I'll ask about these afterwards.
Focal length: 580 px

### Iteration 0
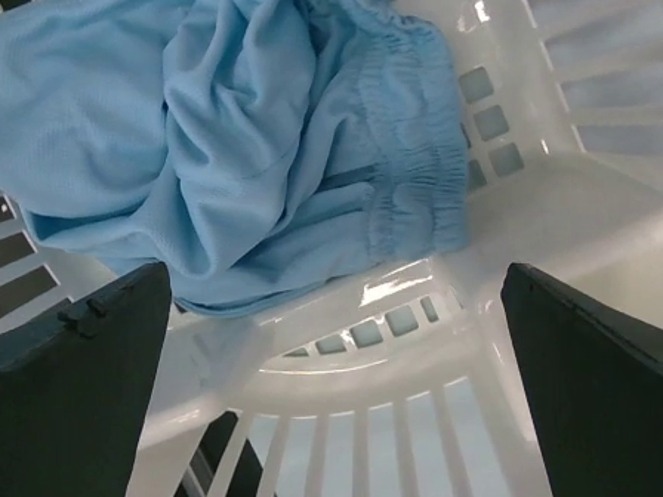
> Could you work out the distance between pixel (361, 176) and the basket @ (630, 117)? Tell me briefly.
Roughly 12.3cm.
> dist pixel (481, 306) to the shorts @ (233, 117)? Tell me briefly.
Around 12.6cm.
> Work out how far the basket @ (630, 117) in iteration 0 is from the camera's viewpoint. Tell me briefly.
Approximately 22.5cm.

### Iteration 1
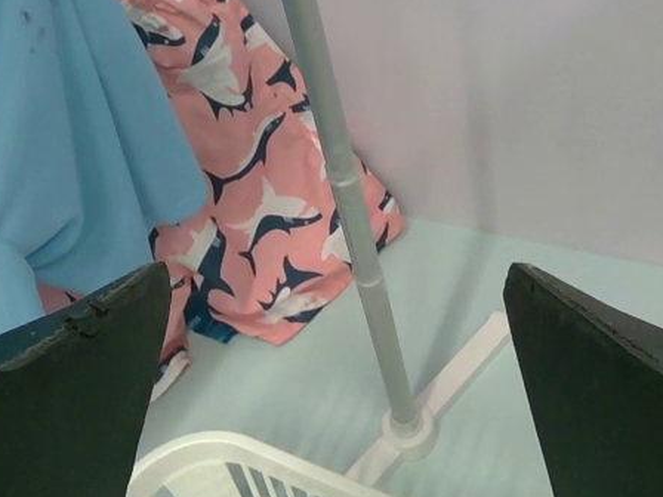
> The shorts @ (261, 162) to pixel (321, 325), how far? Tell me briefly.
Somewhere around 22.6cm.
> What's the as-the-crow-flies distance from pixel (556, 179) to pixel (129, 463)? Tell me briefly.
My estimate is 67.7cm.

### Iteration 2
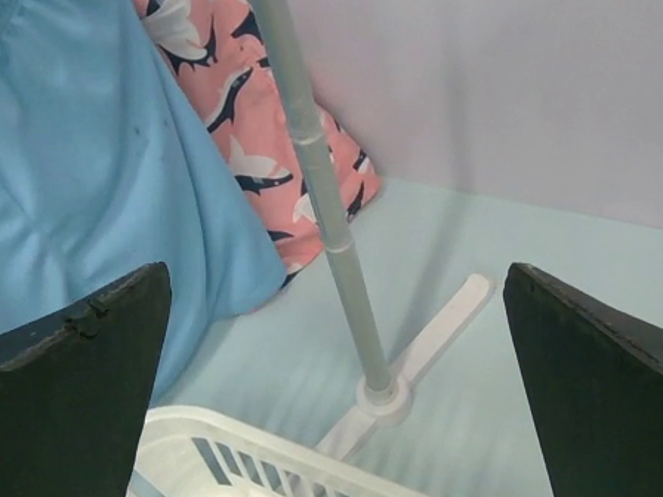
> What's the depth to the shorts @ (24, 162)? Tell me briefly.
It's about 47.8cm away.
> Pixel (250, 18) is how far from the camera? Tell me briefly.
That's 66.6cm.
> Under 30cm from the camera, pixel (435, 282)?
nope
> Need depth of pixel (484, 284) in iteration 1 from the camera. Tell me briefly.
Looks like 76.5cm.
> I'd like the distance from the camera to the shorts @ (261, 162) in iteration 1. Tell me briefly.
About 74.2cm.
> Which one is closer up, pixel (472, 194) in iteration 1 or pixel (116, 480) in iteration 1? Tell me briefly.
It looks like pixel (116, 480) in iteration 1 is nearer.
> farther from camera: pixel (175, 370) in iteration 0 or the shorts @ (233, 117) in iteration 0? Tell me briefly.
Pixel (175, 370) in iteration 0, by depth.
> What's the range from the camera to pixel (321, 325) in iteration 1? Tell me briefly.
Roughly 76.8cm.
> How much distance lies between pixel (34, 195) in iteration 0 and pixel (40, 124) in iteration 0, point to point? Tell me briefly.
Roughly 3.1cm in a straight line.
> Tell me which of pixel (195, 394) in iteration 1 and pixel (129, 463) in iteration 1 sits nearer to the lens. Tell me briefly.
It looks like pixel (129, 463) in iteration 1 is nearer.
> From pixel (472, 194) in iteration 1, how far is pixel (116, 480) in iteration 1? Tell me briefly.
Around 71.9cm, point to point.
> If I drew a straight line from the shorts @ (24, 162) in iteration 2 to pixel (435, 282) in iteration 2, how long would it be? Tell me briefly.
Estimated: 46.3cm.
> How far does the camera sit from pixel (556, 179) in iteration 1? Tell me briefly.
Depth: 70.7cm.
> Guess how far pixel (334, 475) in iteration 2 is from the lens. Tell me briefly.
I'd estimate 42.7cm.
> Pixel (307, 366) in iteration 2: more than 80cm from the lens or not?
nope
